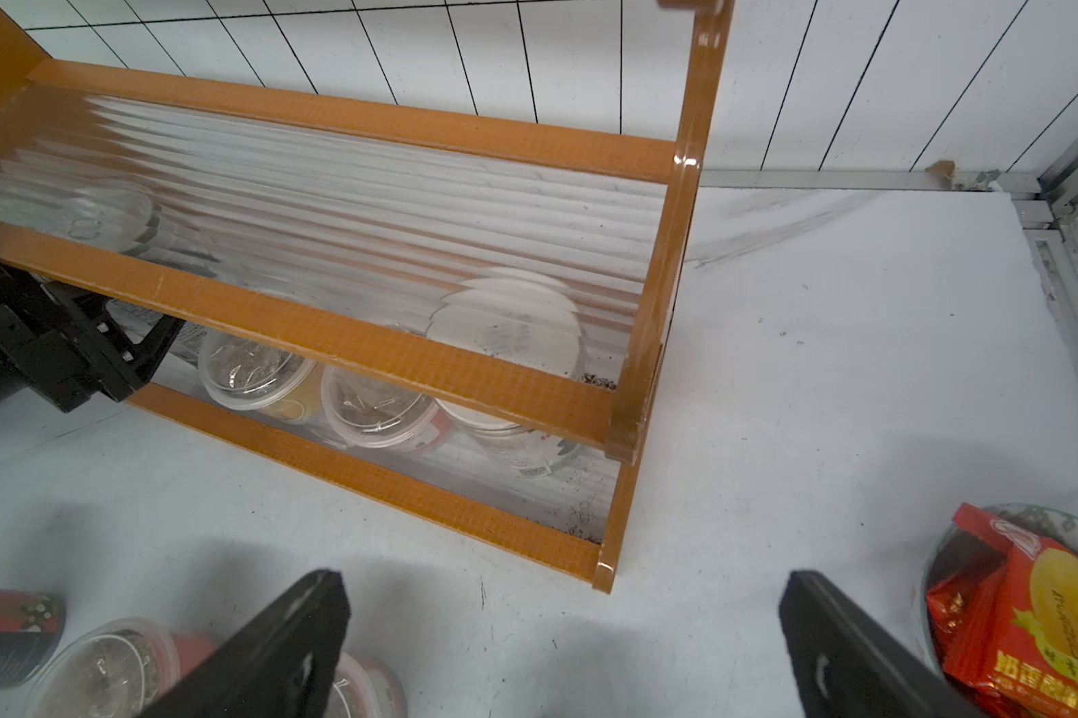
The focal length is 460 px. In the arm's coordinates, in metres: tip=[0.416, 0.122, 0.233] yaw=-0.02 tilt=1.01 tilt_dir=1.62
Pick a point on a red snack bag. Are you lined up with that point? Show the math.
Red snack bag: pixel (1060, 639)
Going straight down, the gripper lands at: (600, 618)
Gap right in the image ≈ 0.198 m
Gap up in the image ≈ -0.007 m
Image right, in the arm's axes = (cos(yaw), sin(yaw)) = (cos(-0.02), sin(-0.02)) = (1.000, -0.020)
Image up, in the arm's axes = (-sin(yaw), cos(yaw)) = (0.020, 1.000)
Move = gap right × image right + gap up × image up = 0.198 × (1.000, -0.020) + (-0.007) × (0.020, 1.000) = (0.198, -0.011) m
Goal = tip + move = (0.416, 0.122) + (0.198, -0.011) = (0.614, 0.111) m
Distance to move = √(0.198² + (-0.011)²) = 0.198 m
Lined up (within 0.02 m)? 0.198 ≥ 0.02, so no
